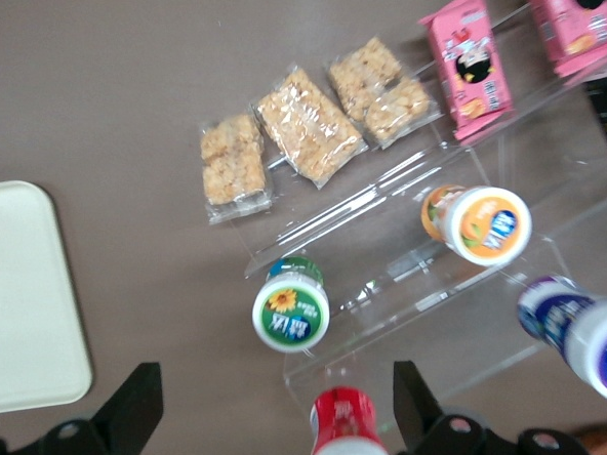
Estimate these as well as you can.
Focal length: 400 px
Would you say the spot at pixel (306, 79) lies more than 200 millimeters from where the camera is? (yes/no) yes
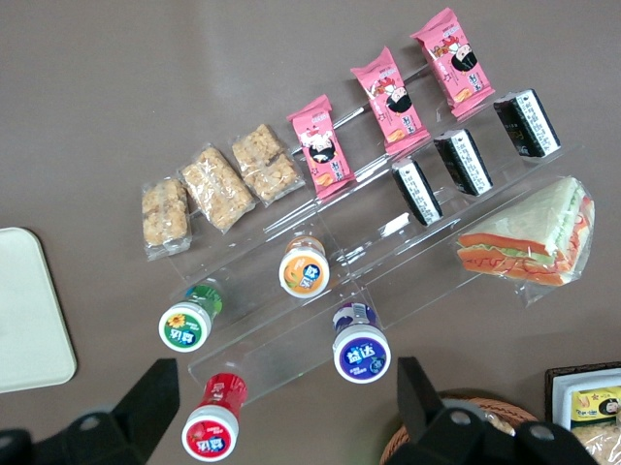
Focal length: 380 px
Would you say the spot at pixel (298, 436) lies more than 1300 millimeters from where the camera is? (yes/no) no
